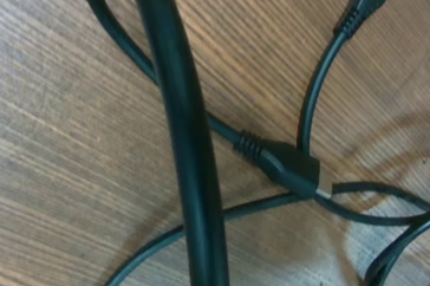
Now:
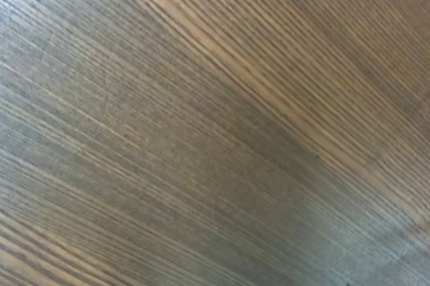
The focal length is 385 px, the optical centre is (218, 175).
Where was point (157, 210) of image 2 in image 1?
[114, 221]
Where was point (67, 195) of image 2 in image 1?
[0, 210]
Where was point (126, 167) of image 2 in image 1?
[74, 172]
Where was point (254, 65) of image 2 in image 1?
[225, 48]
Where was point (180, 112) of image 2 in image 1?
[138, 105]
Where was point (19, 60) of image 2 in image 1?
out of view
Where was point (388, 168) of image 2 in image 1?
[363, 161]
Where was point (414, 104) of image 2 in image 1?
[391, 92]
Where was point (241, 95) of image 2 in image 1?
[210, 83]
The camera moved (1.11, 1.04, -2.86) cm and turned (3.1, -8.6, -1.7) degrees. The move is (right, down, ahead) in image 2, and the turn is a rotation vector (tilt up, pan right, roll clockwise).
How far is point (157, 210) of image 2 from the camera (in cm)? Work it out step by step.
Same point in image 1: (114, 221)
Lens distortion: small
With the camera's turn undone = (114, 221) rotated by (-3.1, 8.6, 1.7) degrees = (172, 238)
Shift in y = 238 - 210 = 28 px
Pixels from centre = 238 - 175 = 63 px
Depth = (focal length · move down - pixels from centre · move ahead) / shift = (385 · 1.04 - 63 · (-2.86)) / 28 = (400.4 - (-180.18)) / 28 = 580.58 / 28 = 20.7 cm
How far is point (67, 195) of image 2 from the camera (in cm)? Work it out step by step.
Same point in image 1: (0, 210)
Lens distortion: small
With the camera's turn undone = (0, 210) rotated by (-3.1, 8.6, 1.7) degrees = (69, 223)
Shift in y = 223 - 195 = 28 px
Pixels from centre = 223 - 175 = 48 px
Depth = (focal length · move down - pixels from centre · move ahead) / shift = (385 · 1.04 - 48 · (-2.86)) / 28 = (400.4 - (-137.28)) / 28 = 537.68 / 28 = 19.2 cm
